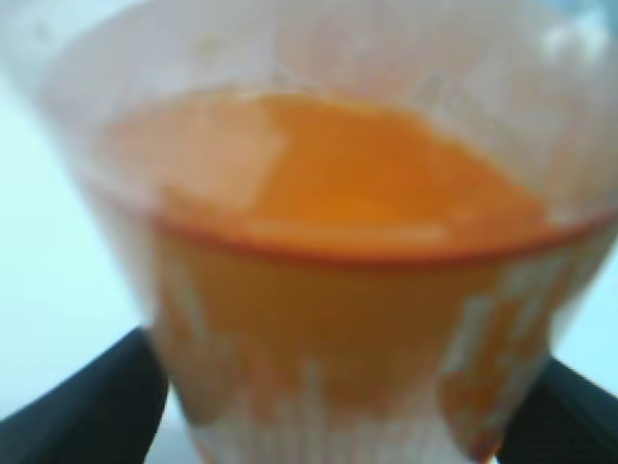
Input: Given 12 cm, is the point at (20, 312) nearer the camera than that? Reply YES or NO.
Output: NO
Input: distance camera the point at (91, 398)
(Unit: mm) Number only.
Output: 85
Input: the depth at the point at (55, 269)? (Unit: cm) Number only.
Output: 22.5
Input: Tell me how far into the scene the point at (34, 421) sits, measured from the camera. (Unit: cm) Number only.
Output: 7.8
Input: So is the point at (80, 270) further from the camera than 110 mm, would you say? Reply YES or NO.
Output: YES
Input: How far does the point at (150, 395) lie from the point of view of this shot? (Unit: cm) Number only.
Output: 10.8
